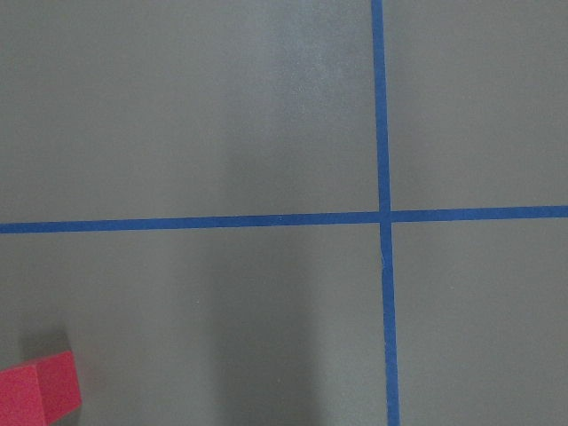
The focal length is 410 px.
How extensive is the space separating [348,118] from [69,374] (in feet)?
1.132

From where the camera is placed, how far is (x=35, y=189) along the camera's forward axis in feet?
1.314

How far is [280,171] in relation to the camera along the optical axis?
1.238ft

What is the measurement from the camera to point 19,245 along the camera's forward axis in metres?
0.398

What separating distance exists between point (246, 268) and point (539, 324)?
0.256m

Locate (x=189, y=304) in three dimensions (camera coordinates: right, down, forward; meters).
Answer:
(-0.087, 0.086, 0.377)

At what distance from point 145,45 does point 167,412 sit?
1.139 feet

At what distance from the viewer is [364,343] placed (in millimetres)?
359

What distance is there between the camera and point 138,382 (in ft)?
1.232

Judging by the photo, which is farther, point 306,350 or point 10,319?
point 10,319

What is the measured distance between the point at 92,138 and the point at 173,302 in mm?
177

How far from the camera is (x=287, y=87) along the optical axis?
38.3cm

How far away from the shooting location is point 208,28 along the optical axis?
1.295 feet

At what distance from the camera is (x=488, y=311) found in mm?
351

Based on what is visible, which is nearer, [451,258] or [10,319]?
[451,258]

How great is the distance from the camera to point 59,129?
40.3 centimetres

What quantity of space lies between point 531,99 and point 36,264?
48.2 cm

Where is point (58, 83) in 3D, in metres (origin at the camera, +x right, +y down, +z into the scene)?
(-0.225, -0.127, 0.407)

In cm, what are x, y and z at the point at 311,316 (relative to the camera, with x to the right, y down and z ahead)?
(2.4, 9.4, 36.5)

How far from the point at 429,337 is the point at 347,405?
0.092 metres

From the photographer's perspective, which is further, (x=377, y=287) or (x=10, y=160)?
(x=10, y=160)
